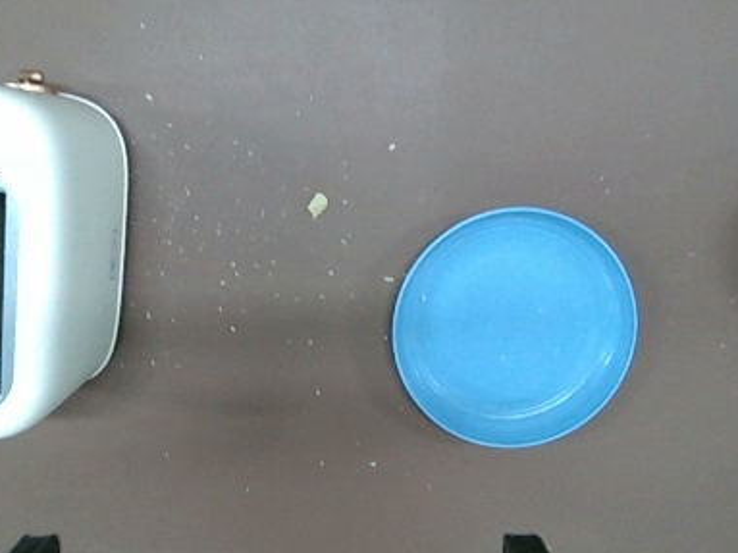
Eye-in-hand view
Work out how far pixel (x=419, y=133) is from the camera's viewpoint. -> 60.0 cm.
Compute the depth of pixel (x=16, y=482) in camera coordinates. -> 62.5 cm.
Pixel (x=255, y=41) from pixel (x=79, y=432), distance? -> 35.6 cm.
I want the one farther from the camera, pixel (x=18, y=345) or pixel (x=652, y=436). -> Pixel (x=652, y=436).
